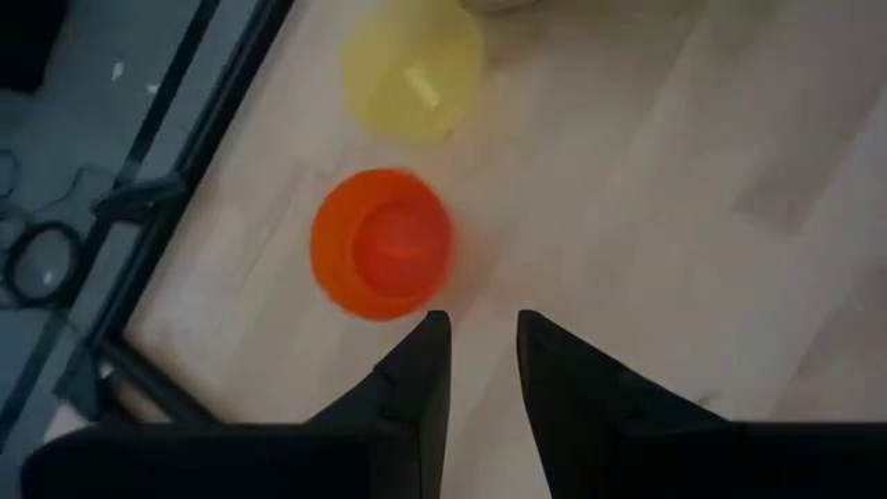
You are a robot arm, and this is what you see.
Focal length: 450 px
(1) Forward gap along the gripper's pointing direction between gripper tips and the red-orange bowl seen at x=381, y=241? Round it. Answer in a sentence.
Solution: For the fingertips to be even with the red-orange bowl seen at x=381, y=241, the arm must advance 0.27 m.
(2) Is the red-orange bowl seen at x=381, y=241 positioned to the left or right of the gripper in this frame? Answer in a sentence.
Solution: Relative to the gripper, the red-orange bowl seen at x=381, y=241 is on the left.
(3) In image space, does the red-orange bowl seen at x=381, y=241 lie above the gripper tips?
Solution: Yes.
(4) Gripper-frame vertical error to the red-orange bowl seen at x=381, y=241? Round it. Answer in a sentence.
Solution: The up/down move of the end effector in its own frame that lines it up with the red-orange bowl seen at x=381, y=241 is 0.07 m down.
